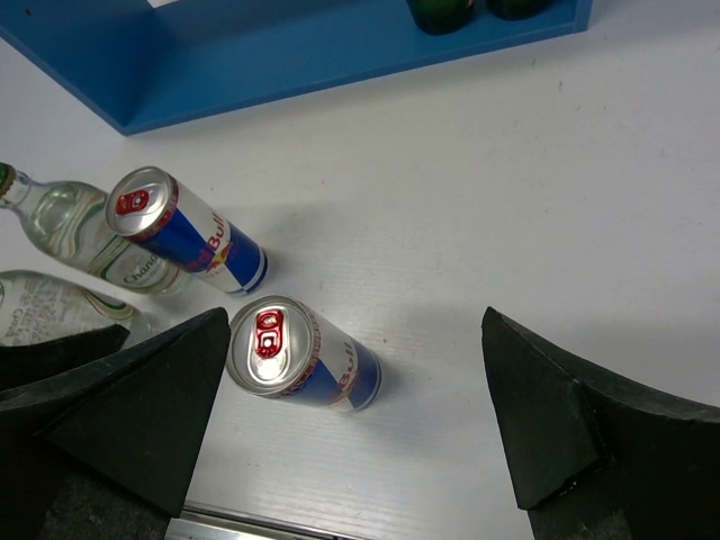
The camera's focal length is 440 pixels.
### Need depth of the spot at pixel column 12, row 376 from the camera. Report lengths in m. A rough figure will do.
0.28

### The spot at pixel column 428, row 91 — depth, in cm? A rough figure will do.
42

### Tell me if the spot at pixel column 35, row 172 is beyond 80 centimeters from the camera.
no

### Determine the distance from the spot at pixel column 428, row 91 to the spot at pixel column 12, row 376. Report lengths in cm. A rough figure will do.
39

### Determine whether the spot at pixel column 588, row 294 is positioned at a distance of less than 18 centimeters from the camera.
no

